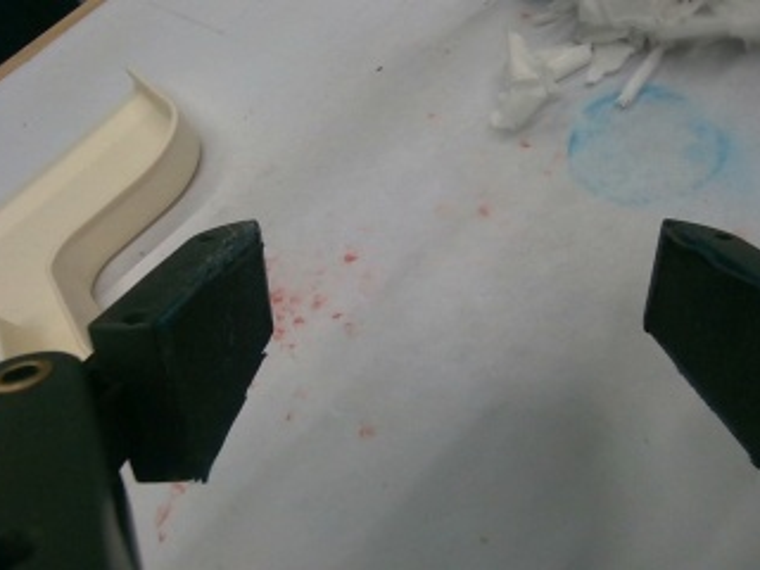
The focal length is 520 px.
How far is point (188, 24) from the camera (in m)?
0.300
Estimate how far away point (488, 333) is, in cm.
14.1
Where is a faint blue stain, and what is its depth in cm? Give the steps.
Location: (651, 150)
Edges: (568, 159), (722, 132)
Size in the image = √((722 − 568)² + (159 − 132)²) = 156 px
Actual size ≈ 4.5 cm
Depth = focal length × actual size ÷ size in the image = 520 × 4.5 ÷ 156 = 15.0 cm
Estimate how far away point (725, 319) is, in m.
0.082
